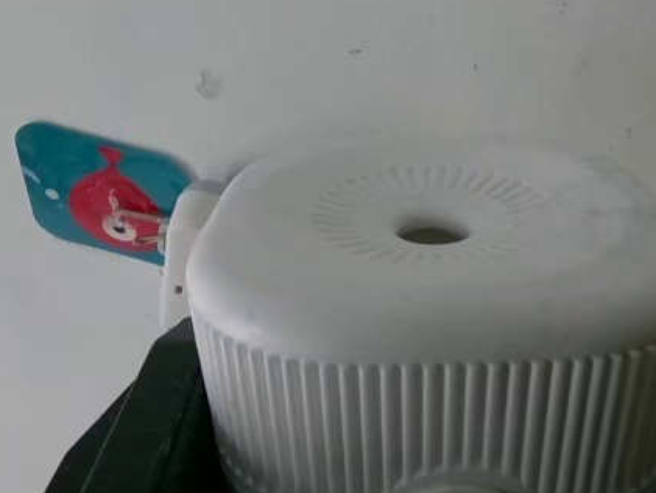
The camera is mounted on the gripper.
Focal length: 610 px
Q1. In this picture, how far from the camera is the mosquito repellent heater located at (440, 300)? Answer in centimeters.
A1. 5.7 cm.

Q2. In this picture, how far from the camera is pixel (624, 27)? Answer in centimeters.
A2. 18.0 cm.

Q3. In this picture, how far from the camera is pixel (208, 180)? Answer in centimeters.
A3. 25.9 cm.

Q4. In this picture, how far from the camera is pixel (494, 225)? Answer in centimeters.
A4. 6.9 cm.

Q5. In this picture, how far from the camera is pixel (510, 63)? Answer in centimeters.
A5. 19.8 cm.

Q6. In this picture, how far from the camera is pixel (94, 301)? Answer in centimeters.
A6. 35.2 cm.

